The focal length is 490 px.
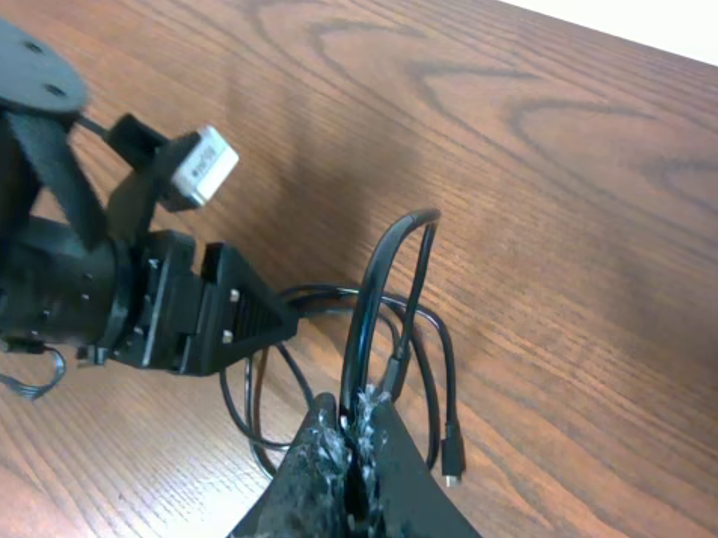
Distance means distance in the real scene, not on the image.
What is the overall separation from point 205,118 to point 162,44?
120 millimetres

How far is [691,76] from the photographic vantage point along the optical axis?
37.3 cm

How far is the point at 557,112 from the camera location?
1.246ft

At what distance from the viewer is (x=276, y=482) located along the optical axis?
0.065m

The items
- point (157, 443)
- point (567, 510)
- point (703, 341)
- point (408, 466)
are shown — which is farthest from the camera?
point (157, 443)

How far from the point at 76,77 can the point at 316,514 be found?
0.591 feet

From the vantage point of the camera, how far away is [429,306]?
1.105ft

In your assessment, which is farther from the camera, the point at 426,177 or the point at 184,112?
the point at 184,112

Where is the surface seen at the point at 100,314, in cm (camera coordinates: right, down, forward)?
(-11.5, 2.0, 21.2)

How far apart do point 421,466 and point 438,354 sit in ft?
0.853

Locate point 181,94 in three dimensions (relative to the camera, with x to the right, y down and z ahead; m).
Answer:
(-0.167, -0.165, 0.454)

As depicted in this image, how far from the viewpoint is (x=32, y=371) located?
1.203 feet

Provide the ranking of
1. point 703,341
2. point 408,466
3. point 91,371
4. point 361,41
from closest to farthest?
1. point 408,466
2. point 703,341
3. point 91,371
4. point 361,41

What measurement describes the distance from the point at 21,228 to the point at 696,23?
45.3cm

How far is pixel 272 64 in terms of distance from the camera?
0.449 metres

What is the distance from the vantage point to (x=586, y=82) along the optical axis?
38.6 centimetres

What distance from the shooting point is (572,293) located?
32.5 cm

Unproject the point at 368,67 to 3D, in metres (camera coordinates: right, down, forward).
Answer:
(0.009, -0.177, 0.429)

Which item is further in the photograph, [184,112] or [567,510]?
[184,112]

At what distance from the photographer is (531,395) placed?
30.5cm

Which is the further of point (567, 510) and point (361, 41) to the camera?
point (361, 41)

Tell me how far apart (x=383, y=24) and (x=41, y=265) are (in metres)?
0.369

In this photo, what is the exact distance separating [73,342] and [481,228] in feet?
0.866
